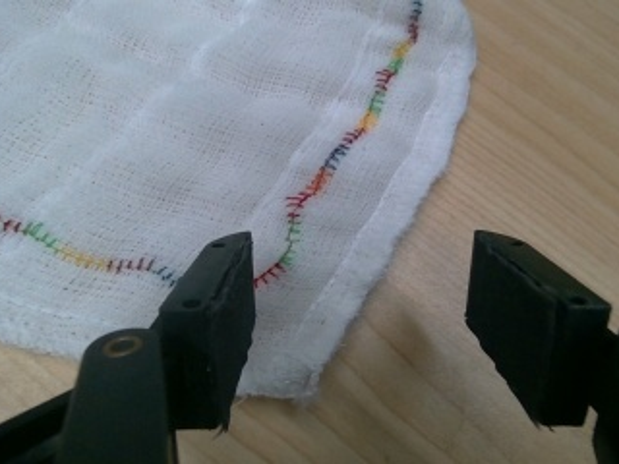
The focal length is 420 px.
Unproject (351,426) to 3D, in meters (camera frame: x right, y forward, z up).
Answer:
(0.011, 0.108, -0.050)

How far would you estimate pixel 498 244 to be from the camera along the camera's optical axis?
0.283ft

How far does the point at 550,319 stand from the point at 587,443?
63 millimetres

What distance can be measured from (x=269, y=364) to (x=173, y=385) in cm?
4.7

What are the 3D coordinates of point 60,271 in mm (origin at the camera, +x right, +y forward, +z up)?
(-67, 115, -11)

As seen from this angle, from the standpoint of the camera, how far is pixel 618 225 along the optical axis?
13.7 cm

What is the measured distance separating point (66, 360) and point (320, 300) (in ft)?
0.219

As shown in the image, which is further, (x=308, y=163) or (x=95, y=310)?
(x=308, y=163)

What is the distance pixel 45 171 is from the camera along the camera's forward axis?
0.125 meters

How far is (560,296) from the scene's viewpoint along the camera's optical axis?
66 mm

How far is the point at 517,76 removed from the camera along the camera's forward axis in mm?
157

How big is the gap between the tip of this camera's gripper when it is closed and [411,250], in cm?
2.4

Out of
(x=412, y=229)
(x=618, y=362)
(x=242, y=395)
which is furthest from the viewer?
(x=412, y=229)

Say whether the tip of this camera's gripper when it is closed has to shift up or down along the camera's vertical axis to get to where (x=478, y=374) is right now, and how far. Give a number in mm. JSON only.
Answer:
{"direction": "down", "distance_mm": 31}

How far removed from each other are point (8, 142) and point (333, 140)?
3.86 inches

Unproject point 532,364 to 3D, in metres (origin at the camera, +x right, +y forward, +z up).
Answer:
(0.039, 0.072, -0.023)

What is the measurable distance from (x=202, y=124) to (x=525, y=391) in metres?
0.115

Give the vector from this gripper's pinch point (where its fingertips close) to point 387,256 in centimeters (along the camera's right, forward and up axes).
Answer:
(1.0, 1.4, 0.1)

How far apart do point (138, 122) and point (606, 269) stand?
15.7 centimetres

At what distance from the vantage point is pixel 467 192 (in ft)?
0.447

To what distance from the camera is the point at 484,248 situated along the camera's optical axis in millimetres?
87

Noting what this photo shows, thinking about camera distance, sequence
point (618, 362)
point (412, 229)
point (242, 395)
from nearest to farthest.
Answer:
point (618, 362) → point (242, 395) → point (412, 229)

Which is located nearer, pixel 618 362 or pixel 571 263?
pixel 618 362

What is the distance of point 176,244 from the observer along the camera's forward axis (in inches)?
4.76

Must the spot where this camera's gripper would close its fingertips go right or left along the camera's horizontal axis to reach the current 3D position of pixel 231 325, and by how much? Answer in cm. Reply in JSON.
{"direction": "left", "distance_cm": 2.7}

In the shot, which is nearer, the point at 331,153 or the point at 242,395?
the point at 242,395

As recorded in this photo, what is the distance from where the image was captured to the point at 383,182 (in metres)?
0.135
